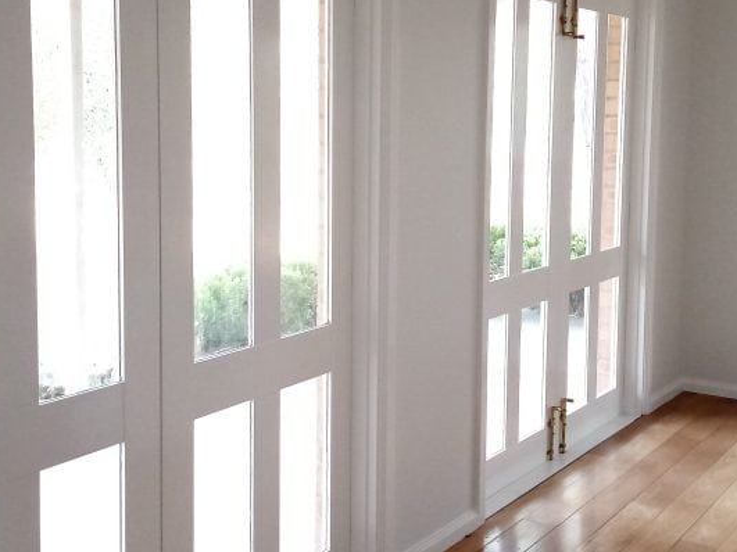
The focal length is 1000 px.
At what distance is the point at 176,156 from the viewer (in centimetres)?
227

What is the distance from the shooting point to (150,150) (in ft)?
7.24

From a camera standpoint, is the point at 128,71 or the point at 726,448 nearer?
the point at 128,71

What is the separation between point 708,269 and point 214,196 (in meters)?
3.51

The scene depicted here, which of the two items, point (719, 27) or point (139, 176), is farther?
point (719, 27)

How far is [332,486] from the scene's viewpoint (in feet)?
9.60

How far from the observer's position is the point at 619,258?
4.62 meters

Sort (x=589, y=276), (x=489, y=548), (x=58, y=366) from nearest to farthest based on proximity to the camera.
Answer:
(x=58, y=366), (x=489, y=548), (x=589, y=276)

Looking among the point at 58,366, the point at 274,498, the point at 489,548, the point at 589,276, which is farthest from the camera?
the point at 589,276

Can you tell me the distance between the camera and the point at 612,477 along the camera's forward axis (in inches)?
160

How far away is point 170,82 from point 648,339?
3260 millimetres

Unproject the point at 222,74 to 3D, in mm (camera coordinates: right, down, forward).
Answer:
(-350, -486, 2385)

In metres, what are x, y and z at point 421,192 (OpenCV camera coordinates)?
(0.16, -0.26, 3.04)

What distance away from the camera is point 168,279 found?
2.29 m

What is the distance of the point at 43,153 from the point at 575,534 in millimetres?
2320

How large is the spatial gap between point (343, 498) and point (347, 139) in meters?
1.05

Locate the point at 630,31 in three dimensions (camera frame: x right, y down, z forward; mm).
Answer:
(1194, -1115, 4508)

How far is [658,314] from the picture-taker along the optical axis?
16.3 ft

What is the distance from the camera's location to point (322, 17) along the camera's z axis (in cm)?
267

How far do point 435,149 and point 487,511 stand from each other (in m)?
1.37

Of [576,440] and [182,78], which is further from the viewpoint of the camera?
[576,440]

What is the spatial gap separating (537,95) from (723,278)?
1.95 m

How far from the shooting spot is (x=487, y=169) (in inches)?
132
